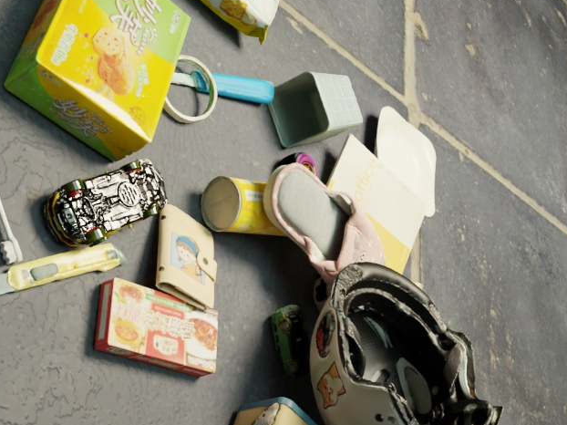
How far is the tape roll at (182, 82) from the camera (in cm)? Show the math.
Opposite edges: (200, 60), (180, 123)
Physical size: about 8.4 cm
Apparent size = sqrt((200 - 180)^2 + (123 - 60)^2) = 66 px
Focal length: about 840 px
Distance = focal length * physical size / apparent size = 840 * 8.4 / 66 = 106.9 cm
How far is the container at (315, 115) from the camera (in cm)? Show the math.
Opposite edges: (272, 120), (354, 92)
Physical size: about 12.7 cm
Apparent size = sqrt((354 - 272)^2 + (120 - 92)^2) = 87 px
Distance = focal length * physical size / apparent size = 840 * 12.7 / 87 = 122.6 cm
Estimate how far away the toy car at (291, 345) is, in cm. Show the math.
Opposite edges: (281, 307), (301, 374)
Physical size: about 9.0 cm
Apparent size = sqrt((301 - 281)^2 + (374 - 307)^2) = 70 px
Distance = focal length * physical size / apparent size = 840 * 9.0 / 70 = 108.0 cm
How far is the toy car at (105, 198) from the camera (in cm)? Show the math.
Opposite edges: (49, 230), (160, 174)
Physical size: about 13.5 cm
Apparent size = sqrt((160 - 49)^2 + (230 - 174)^2) = 124 px
Distance = focal length * physical size / apparent size = 840 * 13.5 / 124 = 91.5 cm
